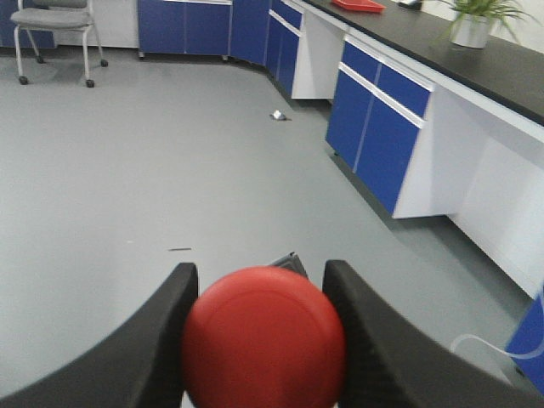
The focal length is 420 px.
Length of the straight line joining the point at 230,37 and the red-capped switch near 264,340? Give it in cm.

394.0 cm

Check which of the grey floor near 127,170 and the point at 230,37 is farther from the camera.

The point at 230,37

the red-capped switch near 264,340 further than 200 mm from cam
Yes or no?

No

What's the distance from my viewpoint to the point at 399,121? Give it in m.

1.787 m

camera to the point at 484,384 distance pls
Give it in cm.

6.4 cm

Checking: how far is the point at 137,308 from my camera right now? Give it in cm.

139.4 cm

